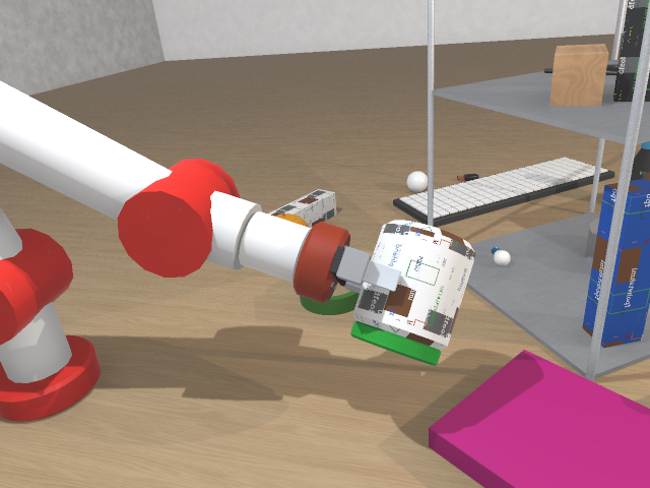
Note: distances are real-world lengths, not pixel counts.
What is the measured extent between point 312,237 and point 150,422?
0.882 feet

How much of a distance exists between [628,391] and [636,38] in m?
0.353

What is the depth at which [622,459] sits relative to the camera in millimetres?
420

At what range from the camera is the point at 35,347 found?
1.801ft

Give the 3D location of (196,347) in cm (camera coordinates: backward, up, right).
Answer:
(-65.1, -13.0, -16.2)

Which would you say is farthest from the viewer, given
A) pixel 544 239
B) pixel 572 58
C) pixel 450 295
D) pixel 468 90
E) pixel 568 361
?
pixel 544 239

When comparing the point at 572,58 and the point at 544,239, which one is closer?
the point at 572,58

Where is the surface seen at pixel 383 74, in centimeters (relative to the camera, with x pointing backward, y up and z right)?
(-251.7, 82.4, 28.4)

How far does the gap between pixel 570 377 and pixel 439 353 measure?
0.519ft

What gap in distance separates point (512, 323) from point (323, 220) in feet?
1.410

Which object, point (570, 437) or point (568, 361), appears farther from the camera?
point (568, 361)

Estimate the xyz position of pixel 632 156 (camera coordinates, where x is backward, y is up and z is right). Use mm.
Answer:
(-428, 73, 255)

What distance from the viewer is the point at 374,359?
59.9 cm

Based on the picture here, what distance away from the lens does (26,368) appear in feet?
1.815

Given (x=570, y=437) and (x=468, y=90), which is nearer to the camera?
(x=570, y=437)

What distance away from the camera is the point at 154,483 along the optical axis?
1.542 feet

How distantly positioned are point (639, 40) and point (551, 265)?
12.89 inches

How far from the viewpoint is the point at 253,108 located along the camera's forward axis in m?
2.038

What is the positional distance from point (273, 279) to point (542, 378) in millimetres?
414

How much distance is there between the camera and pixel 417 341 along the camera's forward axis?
43.3cm

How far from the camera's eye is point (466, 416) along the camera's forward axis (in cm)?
47.6

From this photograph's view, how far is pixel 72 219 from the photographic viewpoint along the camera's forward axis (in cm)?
110.1

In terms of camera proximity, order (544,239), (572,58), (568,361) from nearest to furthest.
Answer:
(572,58), (568,361), (544,239)
